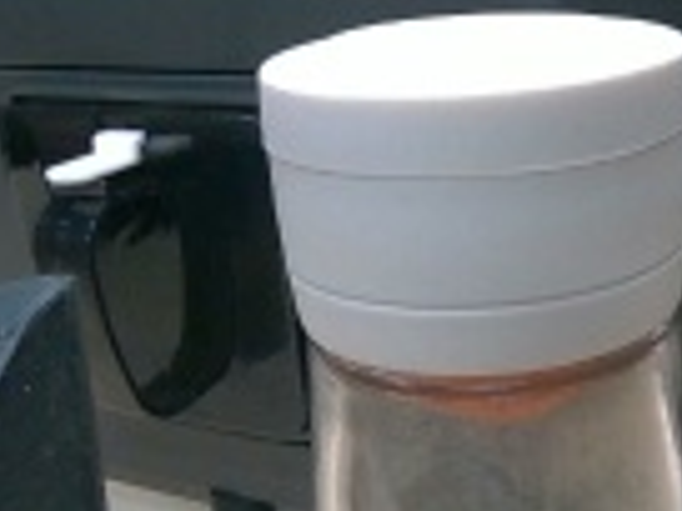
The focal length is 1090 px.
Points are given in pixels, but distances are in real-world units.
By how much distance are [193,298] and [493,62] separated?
12.3cm

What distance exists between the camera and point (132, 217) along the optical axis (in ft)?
0.721

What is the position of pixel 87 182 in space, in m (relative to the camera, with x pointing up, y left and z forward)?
(0.014, 0.046, 0.212)

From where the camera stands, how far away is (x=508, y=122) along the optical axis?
0.114m

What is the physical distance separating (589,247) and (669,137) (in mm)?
16

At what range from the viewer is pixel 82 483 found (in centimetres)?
9.4

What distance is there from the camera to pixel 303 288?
136 mm

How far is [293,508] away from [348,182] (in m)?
0.152

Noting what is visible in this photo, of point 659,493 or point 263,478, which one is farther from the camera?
point 263,478

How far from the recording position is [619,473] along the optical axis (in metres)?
0.133

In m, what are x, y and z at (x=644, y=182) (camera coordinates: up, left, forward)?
(0.008, -0.034, 0.120)

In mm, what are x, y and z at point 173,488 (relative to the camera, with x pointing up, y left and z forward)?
(-59, 41, 287)

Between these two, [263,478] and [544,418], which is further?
[263,478]

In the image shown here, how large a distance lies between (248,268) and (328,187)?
0.365 feet

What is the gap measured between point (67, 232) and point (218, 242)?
0.117 ft

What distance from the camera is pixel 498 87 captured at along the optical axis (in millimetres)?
115

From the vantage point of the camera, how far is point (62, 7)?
0.801ft

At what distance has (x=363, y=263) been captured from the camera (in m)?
0.125

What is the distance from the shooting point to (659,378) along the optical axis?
0.447 ft

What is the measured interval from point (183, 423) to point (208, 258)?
0.052 metres
